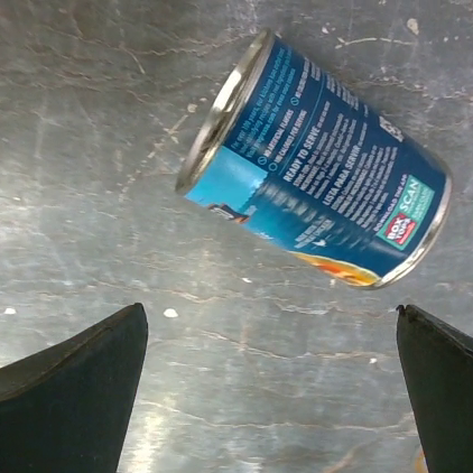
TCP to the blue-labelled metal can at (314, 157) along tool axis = 7 cm
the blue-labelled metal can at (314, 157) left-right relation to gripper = Right
